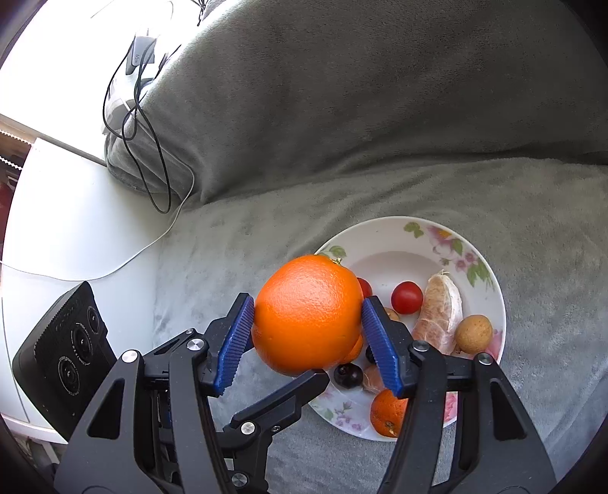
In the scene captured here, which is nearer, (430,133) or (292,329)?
(292,329)

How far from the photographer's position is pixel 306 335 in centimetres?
10.2

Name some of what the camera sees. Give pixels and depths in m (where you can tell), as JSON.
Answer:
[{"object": "flowered plate", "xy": [490, 266]}, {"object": "grey plush blanket", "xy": [266, 243], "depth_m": 0.275}, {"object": "small brown round fruit", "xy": [474, 333], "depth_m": 0.105}, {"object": "small tangerine", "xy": [388, 412], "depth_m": 0.113}, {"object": "peeled citrus segment", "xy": [439, 314], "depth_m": 0.138}, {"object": "orange", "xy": [308, 315], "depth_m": 0.103}]

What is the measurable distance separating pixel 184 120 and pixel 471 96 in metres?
0.27

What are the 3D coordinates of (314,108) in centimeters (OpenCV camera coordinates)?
(0.8, -11.2, 17.6)

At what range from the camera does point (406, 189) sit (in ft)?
0.64

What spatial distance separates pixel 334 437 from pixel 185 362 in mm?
193

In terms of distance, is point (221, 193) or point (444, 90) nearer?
point (444, 90)

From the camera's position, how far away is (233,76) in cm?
14.2

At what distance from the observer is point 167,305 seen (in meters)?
0.39

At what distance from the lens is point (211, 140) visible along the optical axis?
0.750 feet

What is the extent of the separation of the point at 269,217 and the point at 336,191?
9.2cm

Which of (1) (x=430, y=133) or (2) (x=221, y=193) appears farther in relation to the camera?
(2) (x=221, y=193)

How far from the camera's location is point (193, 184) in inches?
15.12

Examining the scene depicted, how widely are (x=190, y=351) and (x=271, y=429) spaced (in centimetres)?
5.9

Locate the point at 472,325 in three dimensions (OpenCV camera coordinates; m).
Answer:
(0.102, 0.052, 0.108)

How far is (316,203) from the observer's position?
24.9cm

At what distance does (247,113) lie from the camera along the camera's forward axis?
0.18 m
